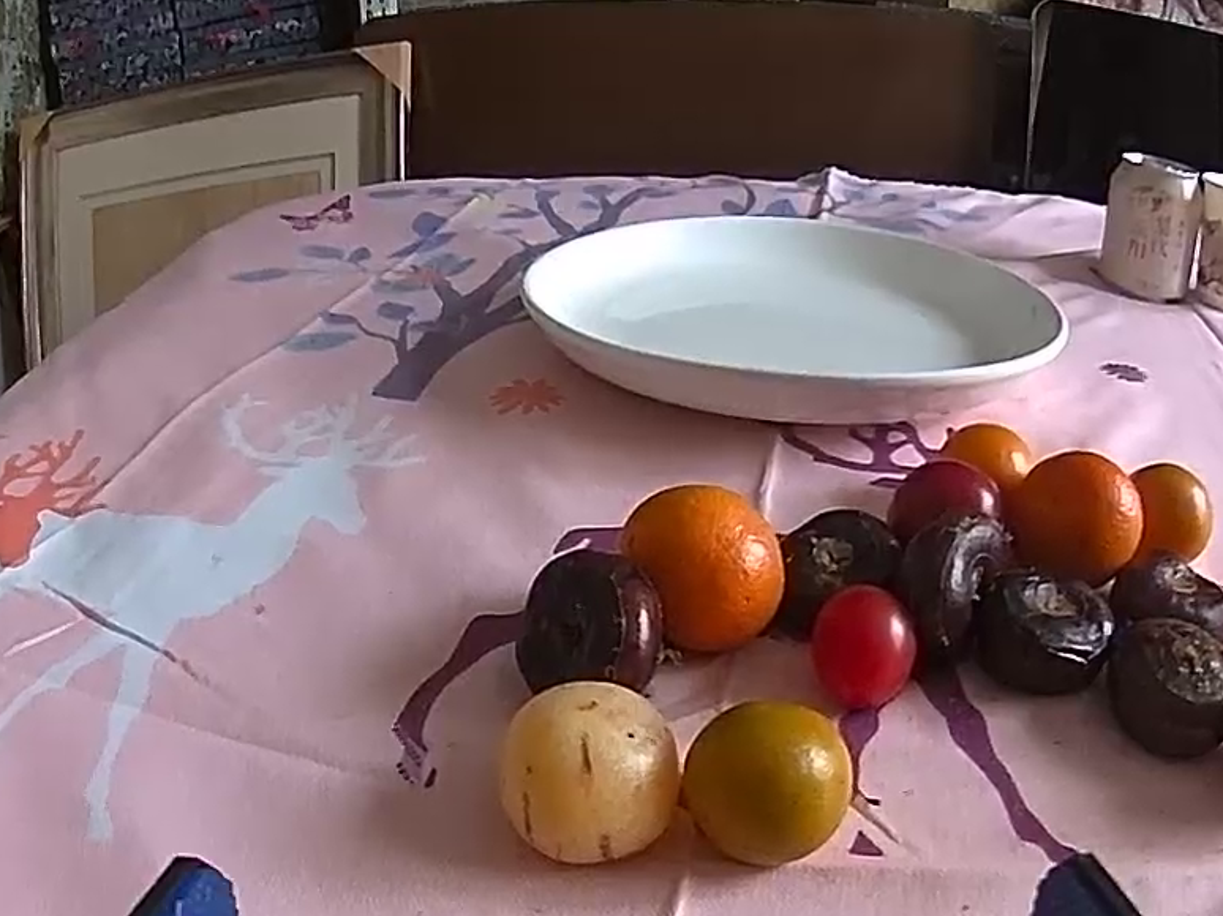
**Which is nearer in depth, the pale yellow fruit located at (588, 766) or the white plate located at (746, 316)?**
The pale yellow fruit

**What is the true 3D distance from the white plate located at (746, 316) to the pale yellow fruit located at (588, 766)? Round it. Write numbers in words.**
Thirty-four centimetres

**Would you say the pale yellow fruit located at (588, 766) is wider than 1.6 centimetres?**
Yes

